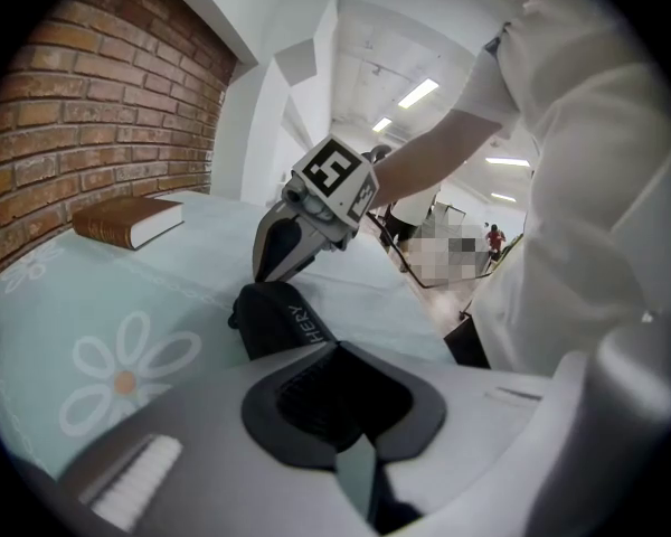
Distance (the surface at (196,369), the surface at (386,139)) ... 5857mm.
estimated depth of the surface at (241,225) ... 385mm.
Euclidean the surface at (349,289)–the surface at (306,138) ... 2994mm.
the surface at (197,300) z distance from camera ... 165mm.
